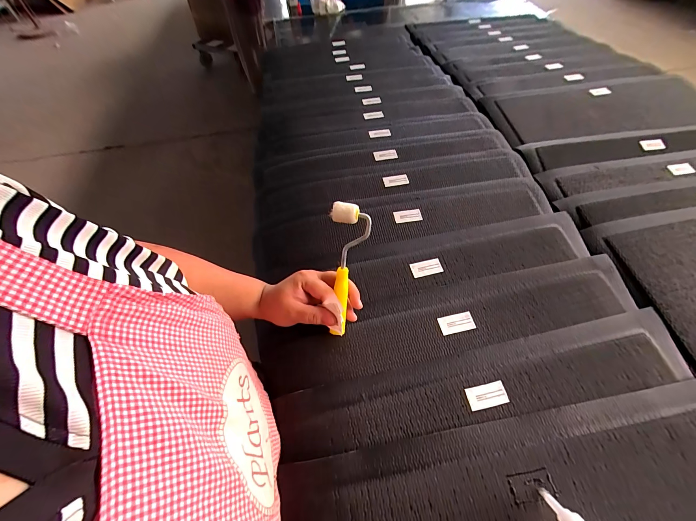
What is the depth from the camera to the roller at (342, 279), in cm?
38.4
